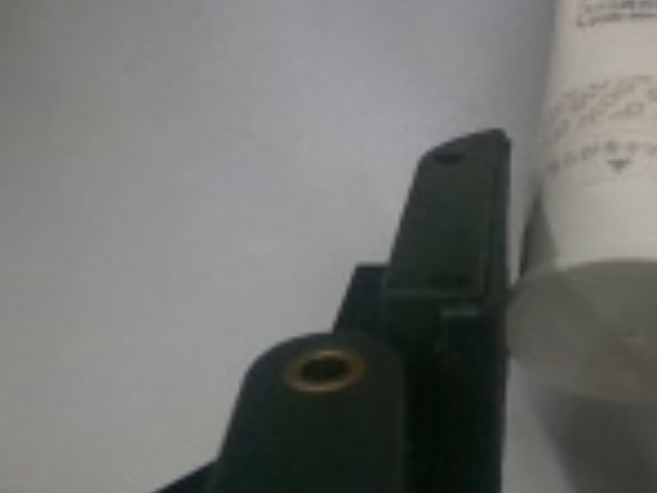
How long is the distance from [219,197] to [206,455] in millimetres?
39

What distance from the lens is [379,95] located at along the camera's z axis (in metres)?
0.154

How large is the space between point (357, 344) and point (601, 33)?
0.049 meters

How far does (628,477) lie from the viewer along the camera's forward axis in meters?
0.118

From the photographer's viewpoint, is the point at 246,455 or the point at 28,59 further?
the point at 28,59

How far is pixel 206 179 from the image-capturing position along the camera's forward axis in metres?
0.156

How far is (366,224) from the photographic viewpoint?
0.144 m

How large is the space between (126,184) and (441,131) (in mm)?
50

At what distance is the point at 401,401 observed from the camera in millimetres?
66

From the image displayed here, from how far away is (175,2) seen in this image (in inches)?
6.88

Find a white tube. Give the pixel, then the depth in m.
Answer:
[637,42], 0.097 m

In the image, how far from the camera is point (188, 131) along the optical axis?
0.161 m

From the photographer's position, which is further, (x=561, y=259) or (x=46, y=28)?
(x=46, y=28)

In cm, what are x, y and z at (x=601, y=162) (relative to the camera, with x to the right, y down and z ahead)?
(2.5, -0.8, 8.7)

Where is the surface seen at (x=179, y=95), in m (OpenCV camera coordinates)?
(-0.024, -0.025, 0.165)

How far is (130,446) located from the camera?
0.456 feet

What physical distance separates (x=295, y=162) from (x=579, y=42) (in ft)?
0.200

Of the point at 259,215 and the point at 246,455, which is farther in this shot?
the point at 259,215
